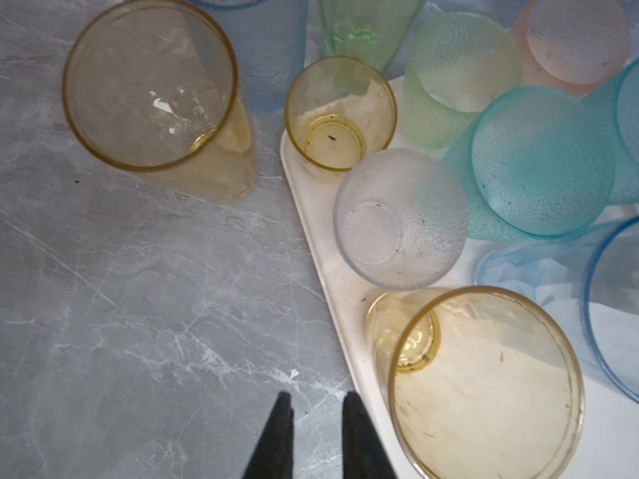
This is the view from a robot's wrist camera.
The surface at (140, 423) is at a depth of 28 cm.
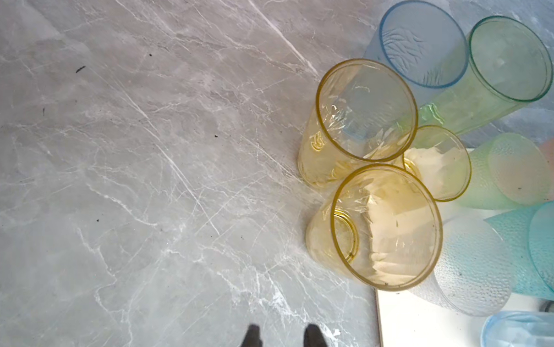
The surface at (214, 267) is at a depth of 33 cm.
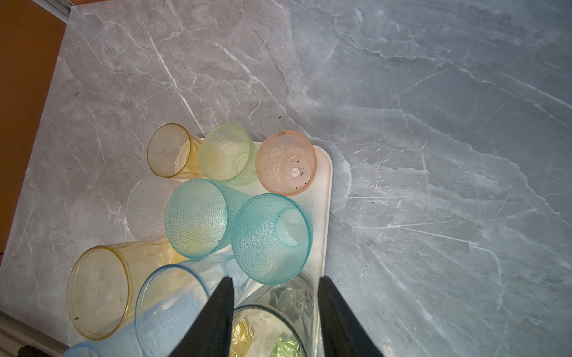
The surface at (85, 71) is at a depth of 48 cm.
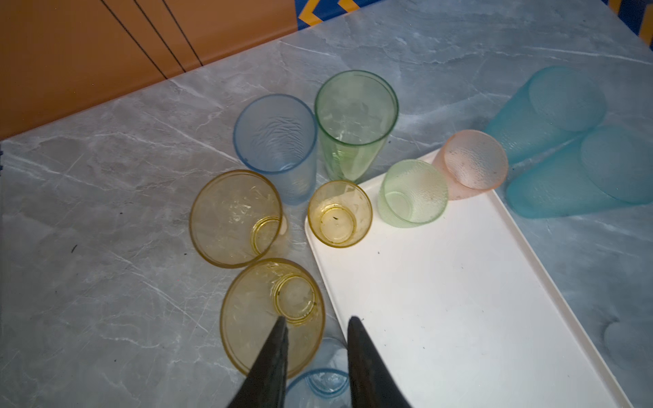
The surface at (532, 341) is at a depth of 28 cm.
